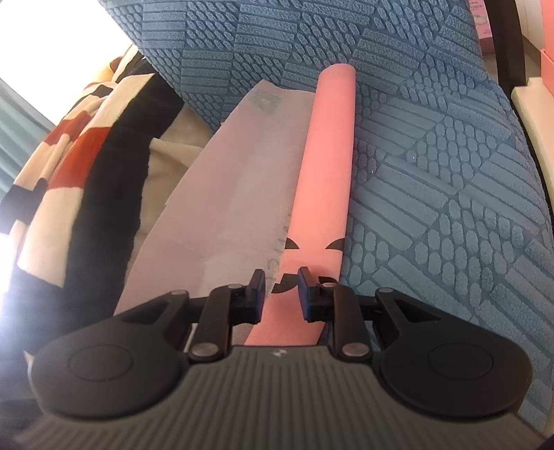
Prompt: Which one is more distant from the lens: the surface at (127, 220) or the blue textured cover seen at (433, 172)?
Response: the surface at (127, 220)

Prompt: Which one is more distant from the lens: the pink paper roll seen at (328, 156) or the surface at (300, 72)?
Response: the surface at (300, 72)

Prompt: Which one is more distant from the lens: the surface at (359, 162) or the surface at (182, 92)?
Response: the surface at (182, 92)

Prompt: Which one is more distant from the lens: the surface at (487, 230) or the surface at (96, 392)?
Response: the surface at (487, 230)

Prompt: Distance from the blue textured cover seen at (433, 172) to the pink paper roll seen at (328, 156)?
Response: 7.7 centimetres

